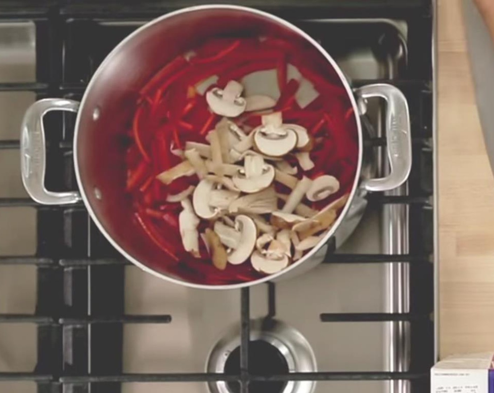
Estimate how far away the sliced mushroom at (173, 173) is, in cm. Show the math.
Opposite edges: (161, 181), (192, 165)
Physical size ≈ 3.3 cm
Apparent size = √((192 - 161)² + (181 - 165)²) = 35 px
Focal length ≈ 1440 px
Depth = focal length · physical size / apparent size = 1440 · 3.3 / 35 = 135.8 cm
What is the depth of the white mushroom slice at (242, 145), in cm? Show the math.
Opposite edges: (231, 151), (252, 134)
Physical size ≈ 2.6 cm
Apparent size = √((252 - 231)² + (151 - 134)²) = 27 px
Depth = focal length · physical size / apparent size = 1440 · 2.6 / 27 = 138.7 cm
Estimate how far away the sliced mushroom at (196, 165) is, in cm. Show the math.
Opposite edges: (186, 149), (204, 177)
Physical size ≈ 3.2 cm
Apparent size = √((204 - 186)² + (177 - 149)²) = 33 px
Depth = focal length · physical size / apparent size = 1440 · 3.2 / 33 = 139.6 cm
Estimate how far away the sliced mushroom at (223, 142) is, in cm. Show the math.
Opposite edges: (223, 118), (224, 162)
Physical size ≈ 4.3 cm
Apparent size = √((224 - 223)² + (162 - 118)²) = 44 px
Depth = focal length · physical size / apparent size = 1440 · 4.3 / 44 = 140.7 cm
